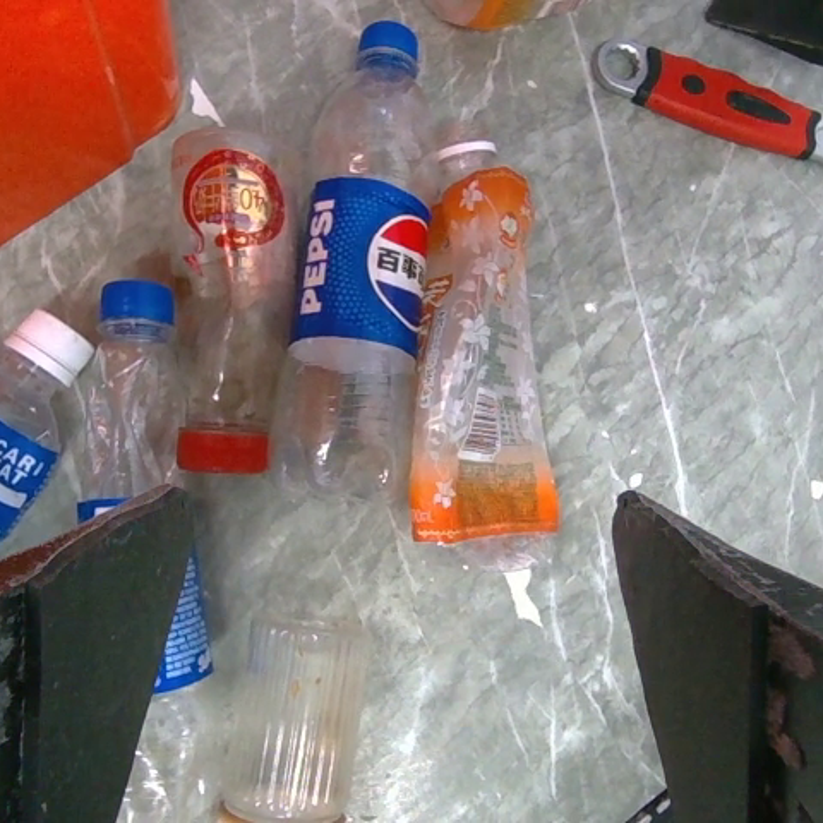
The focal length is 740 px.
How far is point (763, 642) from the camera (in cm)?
8.3
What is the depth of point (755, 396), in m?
0.406
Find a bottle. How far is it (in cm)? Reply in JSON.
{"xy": [343, 410], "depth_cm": 31.2}
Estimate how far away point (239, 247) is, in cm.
31.0
